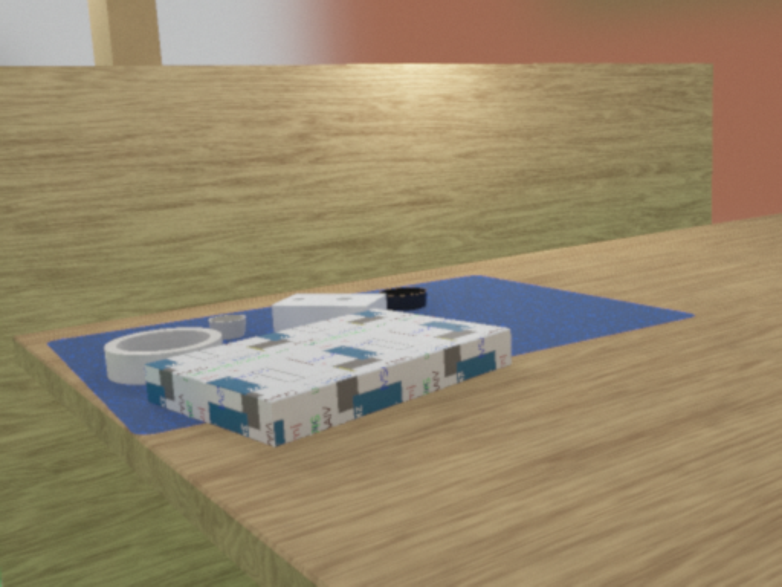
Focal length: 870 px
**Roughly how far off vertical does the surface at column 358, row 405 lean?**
approx. 0 deg

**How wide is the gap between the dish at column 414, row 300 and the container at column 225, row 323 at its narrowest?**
approx. 15.2 cm

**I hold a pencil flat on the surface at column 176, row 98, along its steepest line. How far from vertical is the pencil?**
approx. 0 deg

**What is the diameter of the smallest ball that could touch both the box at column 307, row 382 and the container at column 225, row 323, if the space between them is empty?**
approx. 11.9 cm

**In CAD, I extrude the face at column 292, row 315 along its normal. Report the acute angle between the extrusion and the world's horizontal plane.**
approx. 0 deg

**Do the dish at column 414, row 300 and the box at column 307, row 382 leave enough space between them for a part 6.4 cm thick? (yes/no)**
yes

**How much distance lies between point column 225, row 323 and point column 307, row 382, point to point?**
approx. 28.5 cm

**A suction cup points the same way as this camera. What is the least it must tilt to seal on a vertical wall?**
approx. 10 deg

